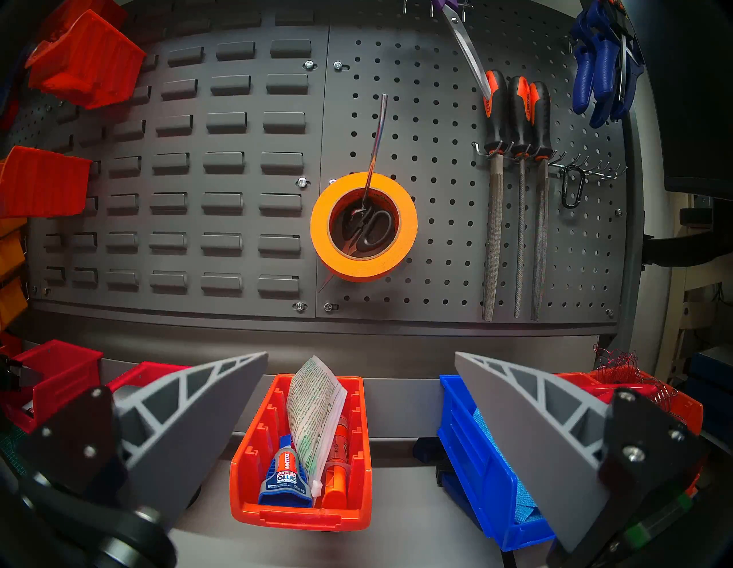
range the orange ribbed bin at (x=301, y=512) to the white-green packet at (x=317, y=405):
8.1 centimeters.
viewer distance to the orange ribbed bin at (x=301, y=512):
18.0 centimeters.
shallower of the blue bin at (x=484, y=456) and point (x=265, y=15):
The blue bin at (x=484, y=456).
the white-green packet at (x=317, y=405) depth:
23.1 centimeters.
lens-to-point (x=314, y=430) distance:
21.6 centimeters.
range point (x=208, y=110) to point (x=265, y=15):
15.1 centimeters.
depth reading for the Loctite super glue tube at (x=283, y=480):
20.4 centimeters.
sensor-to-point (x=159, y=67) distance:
29.9 centimeters.
